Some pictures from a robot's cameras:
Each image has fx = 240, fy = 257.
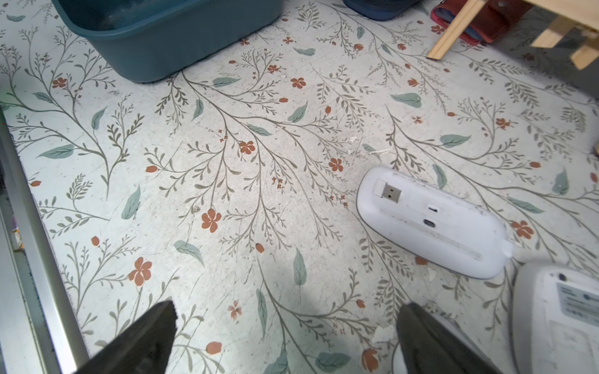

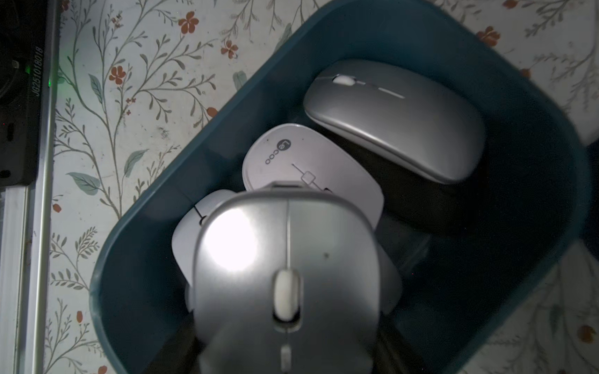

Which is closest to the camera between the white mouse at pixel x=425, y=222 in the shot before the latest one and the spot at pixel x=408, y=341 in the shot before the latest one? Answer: I'd say the spot at pixel x=408, y=341 in the shot before the latest one.
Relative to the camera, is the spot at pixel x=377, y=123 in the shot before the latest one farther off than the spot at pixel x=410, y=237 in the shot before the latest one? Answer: Yes
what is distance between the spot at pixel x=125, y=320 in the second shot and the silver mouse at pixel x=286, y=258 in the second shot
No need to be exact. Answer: My estimate is 13 cm.
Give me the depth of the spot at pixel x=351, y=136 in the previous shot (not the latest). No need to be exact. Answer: I'd estimate 24 cm.
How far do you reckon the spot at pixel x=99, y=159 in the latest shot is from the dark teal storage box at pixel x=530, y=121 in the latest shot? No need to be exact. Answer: It's about 30 cm.
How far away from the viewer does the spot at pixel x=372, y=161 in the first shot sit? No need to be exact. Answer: I'd estimate 23 cm.
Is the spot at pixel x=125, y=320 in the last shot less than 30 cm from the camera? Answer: Yes
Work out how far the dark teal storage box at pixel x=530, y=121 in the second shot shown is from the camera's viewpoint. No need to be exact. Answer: Roughly 13 cm.
